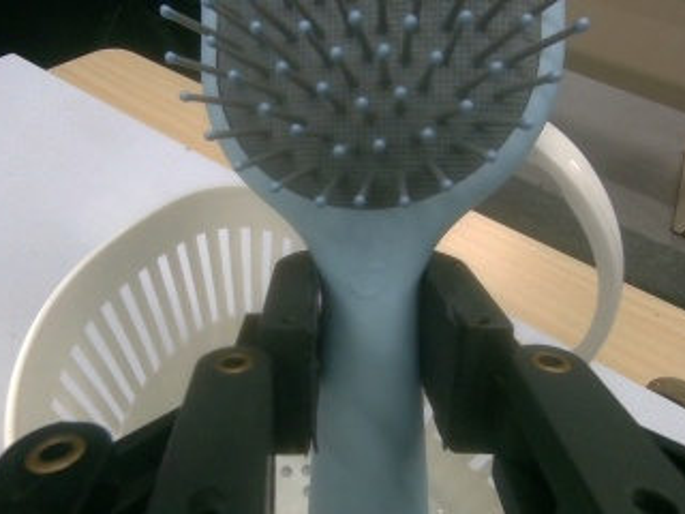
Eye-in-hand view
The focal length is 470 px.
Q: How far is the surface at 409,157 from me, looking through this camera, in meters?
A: Approx. 0.08 m.
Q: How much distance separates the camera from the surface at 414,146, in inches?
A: Approx. 3 in.
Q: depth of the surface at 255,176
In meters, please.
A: Approx. 0.09 m.
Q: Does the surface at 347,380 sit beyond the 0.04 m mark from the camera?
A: Yes.
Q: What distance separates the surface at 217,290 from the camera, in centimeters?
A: Approx. 19 cm.
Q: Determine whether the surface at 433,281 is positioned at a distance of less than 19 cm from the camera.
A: Yes.
